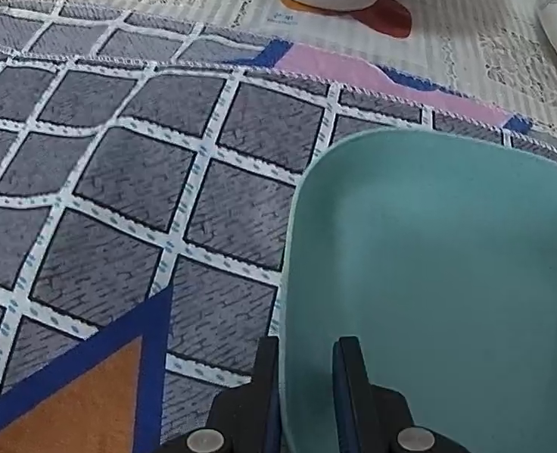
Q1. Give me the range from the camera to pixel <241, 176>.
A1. 17.5 centimetres or so.

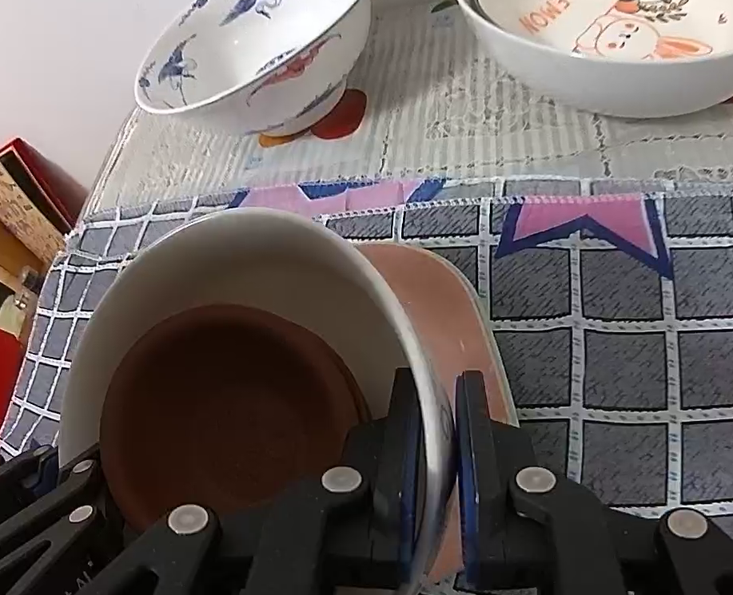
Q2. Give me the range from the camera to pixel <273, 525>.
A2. 7.1 centimetres or so.

